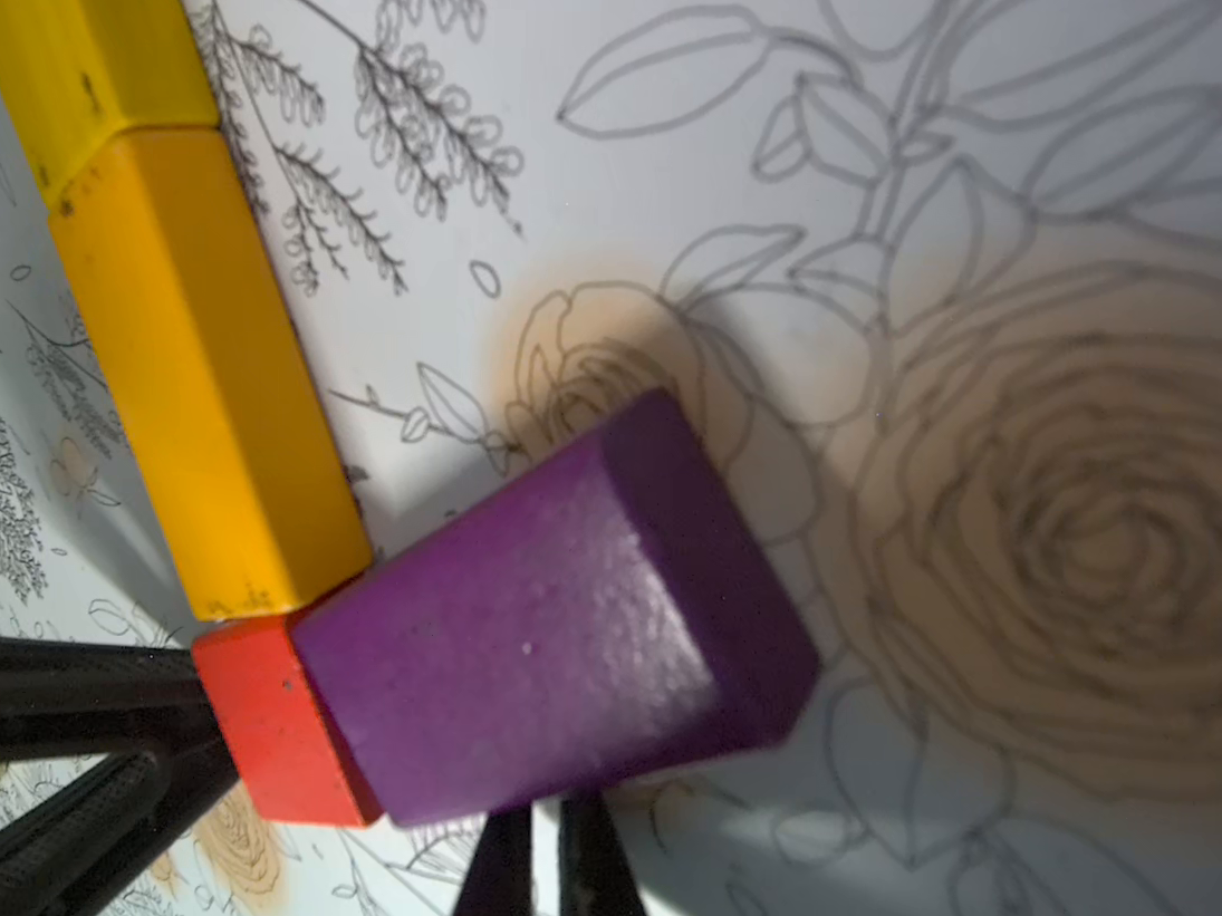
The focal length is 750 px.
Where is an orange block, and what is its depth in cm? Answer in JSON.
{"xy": [300, 773], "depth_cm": 10.4}
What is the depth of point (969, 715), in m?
0.066
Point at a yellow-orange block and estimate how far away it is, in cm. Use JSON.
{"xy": [152, 220], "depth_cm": 9.4}
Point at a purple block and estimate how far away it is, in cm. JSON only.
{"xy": [576, 643], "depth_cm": 7.0}
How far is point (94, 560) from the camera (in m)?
0.176
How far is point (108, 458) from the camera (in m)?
0.157
